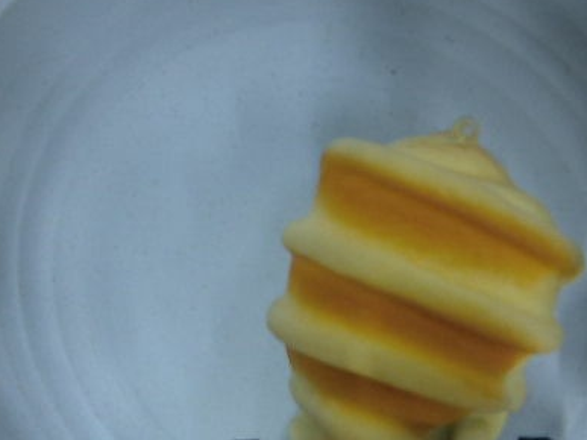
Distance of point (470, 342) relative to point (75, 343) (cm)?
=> 11.6
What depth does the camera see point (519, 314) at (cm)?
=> 13.0
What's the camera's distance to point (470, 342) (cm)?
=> 13.1
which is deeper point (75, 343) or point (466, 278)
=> point (75, 343)
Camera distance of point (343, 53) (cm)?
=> 16.6
